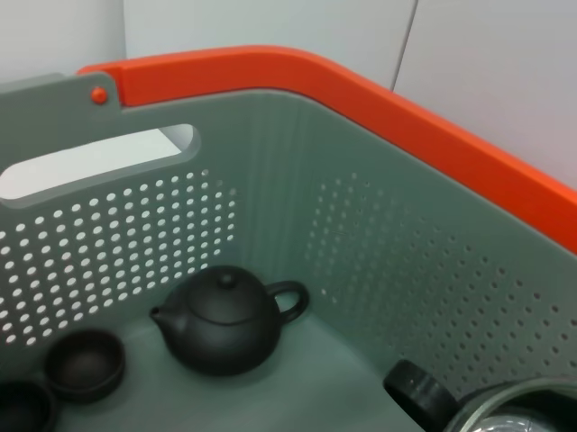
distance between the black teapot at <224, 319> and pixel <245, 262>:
6.4 cm
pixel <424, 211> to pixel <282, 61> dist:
12.1 cm
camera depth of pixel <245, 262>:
40.0 cm
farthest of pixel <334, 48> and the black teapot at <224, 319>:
pixel <334, 48>
